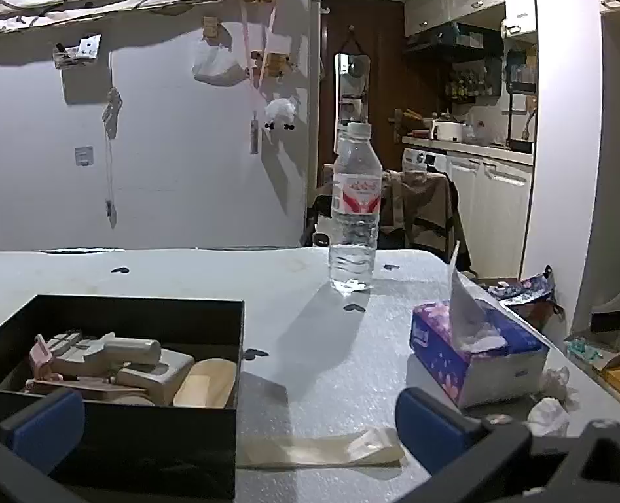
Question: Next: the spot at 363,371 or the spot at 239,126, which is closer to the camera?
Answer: spot at 363,371

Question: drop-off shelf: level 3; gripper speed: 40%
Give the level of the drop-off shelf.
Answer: The drop-off shelf is level 3.

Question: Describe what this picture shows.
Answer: A white table holds an open black box of small items, a water bottle and a tissue box, with a white wall and a kitchen area behind it.

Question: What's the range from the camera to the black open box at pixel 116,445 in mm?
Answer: 253

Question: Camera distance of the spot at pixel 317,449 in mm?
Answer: 328

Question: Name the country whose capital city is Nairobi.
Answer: Nairobi is the capital of Kenya.

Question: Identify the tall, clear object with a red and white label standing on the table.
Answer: It is a plastic water bottle.

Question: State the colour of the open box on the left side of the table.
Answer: The open box is black.

